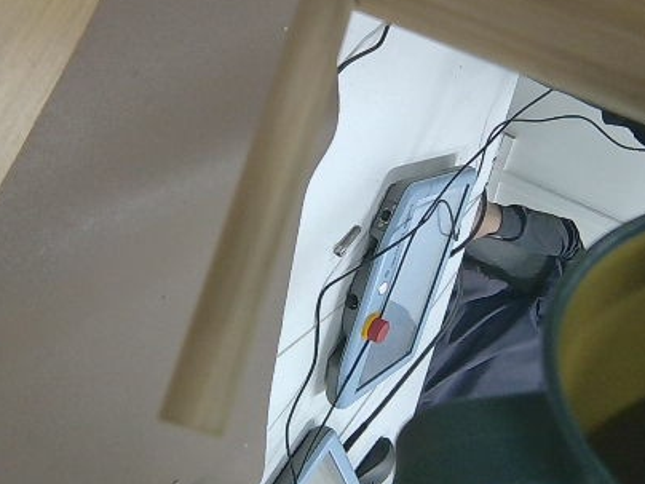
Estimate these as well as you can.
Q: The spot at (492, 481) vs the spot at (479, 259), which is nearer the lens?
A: The spot at (492, 481).
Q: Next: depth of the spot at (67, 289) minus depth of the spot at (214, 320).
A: About 7.7 in.
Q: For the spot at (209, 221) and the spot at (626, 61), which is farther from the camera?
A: The spot at (209, 221).
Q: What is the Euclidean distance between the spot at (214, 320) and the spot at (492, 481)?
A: About 1.9 in.
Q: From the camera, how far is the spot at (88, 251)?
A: About 12.0 in.
